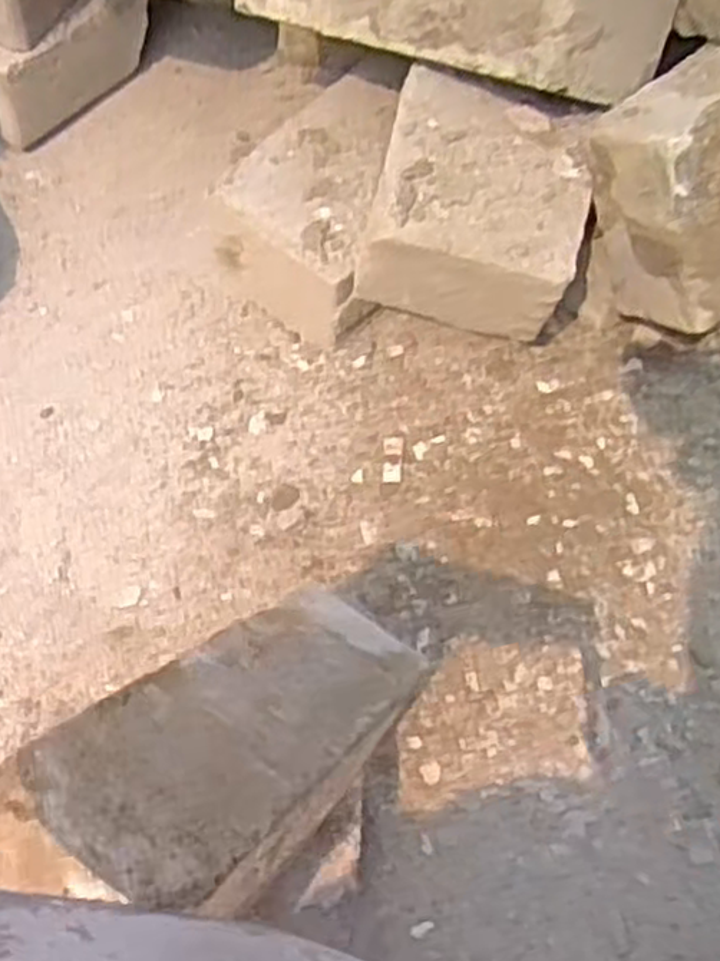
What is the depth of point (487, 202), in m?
0.502
